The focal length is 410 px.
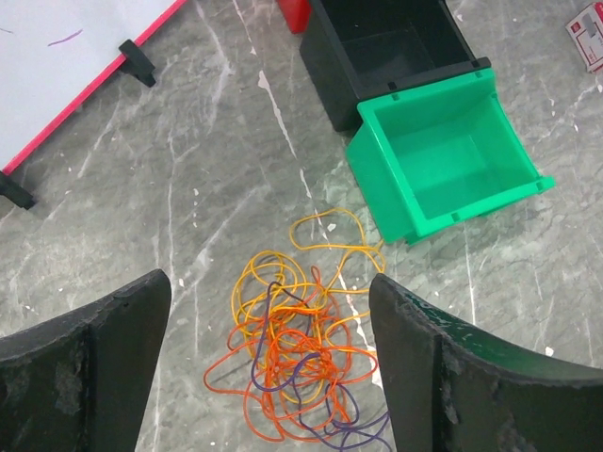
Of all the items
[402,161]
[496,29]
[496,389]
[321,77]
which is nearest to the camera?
[496,389]

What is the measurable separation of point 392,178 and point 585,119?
32.6 centimetres

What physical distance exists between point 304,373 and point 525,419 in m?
0.303

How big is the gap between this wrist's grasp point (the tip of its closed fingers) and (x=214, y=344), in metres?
0.211

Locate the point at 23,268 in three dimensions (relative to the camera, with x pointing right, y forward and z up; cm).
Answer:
(-22.5, 31.7, -3.5)

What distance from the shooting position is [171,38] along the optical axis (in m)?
0.402

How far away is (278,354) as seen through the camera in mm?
341

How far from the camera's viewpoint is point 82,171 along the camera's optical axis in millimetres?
348

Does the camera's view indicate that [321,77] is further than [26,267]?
Yes

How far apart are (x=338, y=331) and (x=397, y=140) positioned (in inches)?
7.99

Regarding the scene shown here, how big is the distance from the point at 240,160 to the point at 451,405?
0.332 metres

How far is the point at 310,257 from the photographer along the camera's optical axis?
0.373 meters

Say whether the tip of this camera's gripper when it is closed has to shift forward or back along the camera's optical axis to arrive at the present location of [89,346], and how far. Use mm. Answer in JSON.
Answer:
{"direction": "back", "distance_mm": 64}

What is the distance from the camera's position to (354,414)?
1.130 feet

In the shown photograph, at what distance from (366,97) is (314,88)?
10.1cm

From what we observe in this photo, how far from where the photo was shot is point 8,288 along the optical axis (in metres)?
0.312

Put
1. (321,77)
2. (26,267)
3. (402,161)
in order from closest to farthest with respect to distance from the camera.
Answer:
(26,267) → (321,77) → (402,161)

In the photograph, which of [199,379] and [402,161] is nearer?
[199,379]

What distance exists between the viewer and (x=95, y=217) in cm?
34.1

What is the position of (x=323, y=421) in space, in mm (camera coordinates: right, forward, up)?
(18, 337, -163)

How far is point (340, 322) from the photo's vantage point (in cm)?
36.0

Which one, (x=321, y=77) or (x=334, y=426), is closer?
(x=334, y=426)

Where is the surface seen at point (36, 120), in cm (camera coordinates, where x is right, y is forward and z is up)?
(-21.2, 31.5, 8.5)

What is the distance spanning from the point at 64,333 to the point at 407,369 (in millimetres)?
81

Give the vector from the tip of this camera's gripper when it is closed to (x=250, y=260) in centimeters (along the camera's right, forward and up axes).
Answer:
(-3.4, 21.1, -1.2)

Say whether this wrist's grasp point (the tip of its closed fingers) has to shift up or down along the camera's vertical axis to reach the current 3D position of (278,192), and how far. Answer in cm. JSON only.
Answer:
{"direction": "up", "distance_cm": 5.0}

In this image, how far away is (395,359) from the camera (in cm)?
11.4
